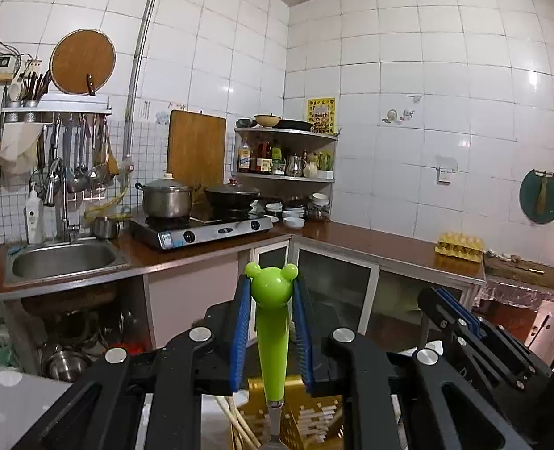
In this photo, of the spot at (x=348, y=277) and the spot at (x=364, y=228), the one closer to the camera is the spot at (x=348, y=277).
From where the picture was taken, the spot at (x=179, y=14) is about 1.29m away.
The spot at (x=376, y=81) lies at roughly 1.71m from the camera.
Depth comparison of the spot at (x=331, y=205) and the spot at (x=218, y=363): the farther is the spot at (x=331, y=205).
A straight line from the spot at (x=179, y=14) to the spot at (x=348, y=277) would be 1.90m long.
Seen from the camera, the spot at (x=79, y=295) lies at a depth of 0.80m.
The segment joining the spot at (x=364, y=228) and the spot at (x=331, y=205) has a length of 0.33m.
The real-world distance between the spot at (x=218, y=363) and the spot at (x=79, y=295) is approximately 1.04m.
